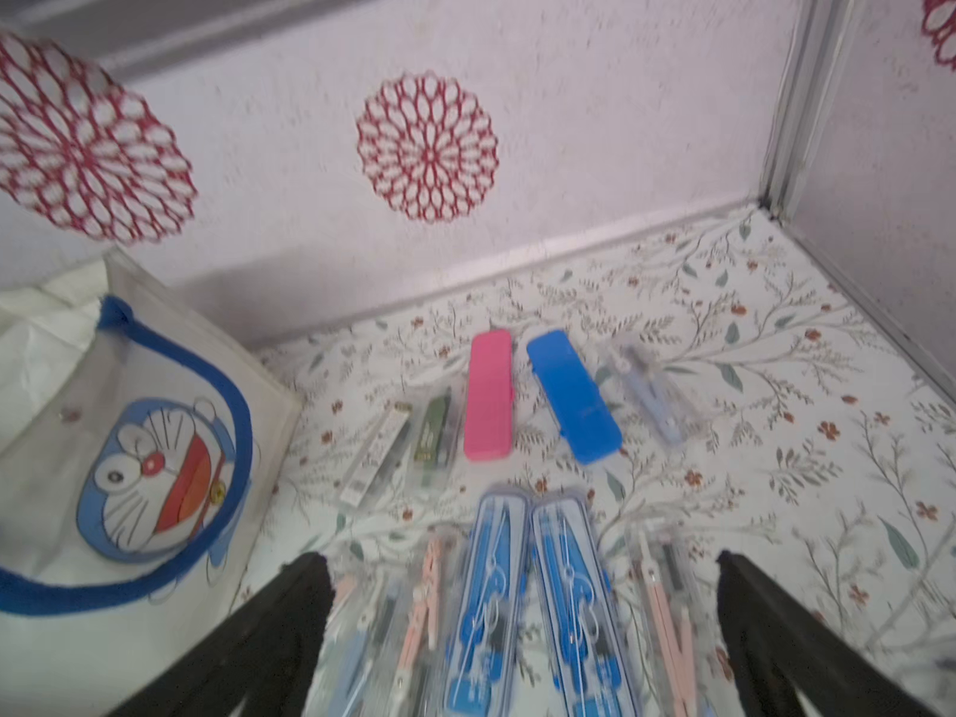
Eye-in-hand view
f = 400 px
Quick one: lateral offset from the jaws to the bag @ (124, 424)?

0.306m to the left or so.

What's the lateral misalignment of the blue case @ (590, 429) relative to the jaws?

Just about 0.063m to the right.

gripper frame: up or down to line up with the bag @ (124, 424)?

Shift down.

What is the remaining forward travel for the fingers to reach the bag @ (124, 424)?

0.184m or so.

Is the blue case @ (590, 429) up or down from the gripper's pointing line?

Go down.

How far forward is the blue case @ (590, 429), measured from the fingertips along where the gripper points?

0.262m.

